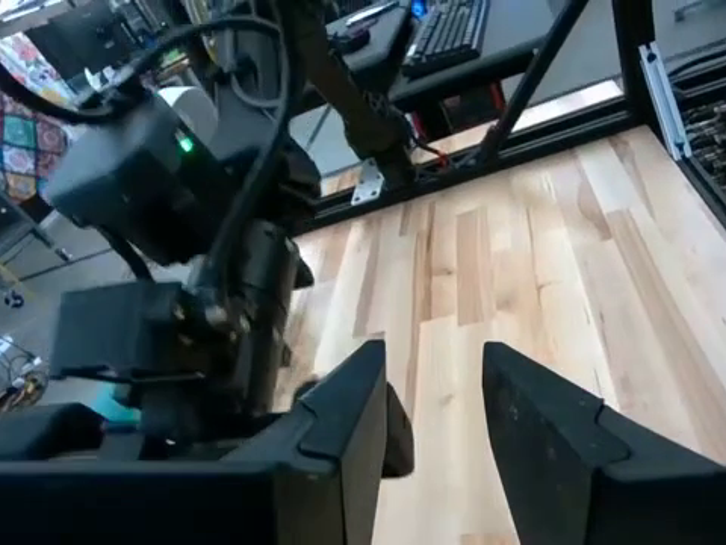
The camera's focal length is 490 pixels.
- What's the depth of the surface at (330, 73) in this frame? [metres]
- Approx. 0.561 metres
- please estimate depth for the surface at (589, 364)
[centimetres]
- Approx. 41.1 centimetres
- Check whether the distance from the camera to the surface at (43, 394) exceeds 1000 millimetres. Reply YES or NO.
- YES
